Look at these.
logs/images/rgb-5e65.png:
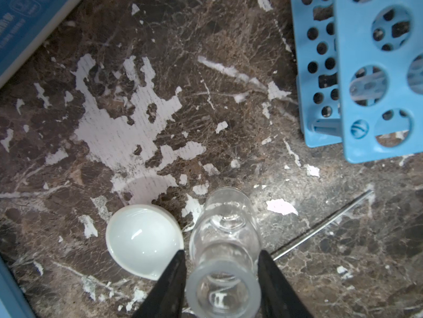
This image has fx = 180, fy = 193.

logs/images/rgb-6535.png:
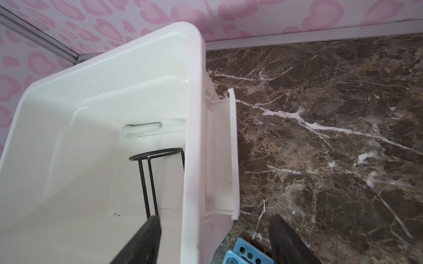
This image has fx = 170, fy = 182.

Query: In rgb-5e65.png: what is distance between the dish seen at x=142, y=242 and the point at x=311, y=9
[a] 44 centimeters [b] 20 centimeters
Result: [b]
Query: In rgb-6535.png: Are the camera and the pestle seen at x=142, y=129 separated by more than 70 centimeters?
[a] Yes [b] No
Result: [b]
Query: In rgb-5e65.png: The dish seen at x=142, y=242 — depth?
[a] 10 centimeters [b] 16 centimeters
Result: [b]
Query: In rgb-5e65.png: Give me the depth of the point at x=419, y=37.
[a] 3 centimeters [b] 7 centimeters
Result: [b]
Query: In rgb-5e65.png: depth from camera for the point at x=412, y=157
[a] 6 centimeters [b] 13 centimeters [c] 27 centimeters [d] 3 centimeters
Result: [b]
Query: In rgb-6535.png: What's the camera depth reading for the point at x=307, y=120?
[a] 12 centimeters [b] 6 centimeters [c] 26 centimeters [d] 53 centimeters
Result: [c]
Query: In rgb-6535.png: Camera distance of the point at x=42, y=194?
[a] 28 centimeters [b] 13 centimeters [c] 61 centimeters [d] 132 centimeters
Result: [a]
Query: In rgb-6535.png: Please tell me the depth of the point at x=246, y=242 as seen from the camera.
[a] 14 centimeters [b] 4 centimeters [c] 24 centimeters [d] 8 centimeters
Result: [c]
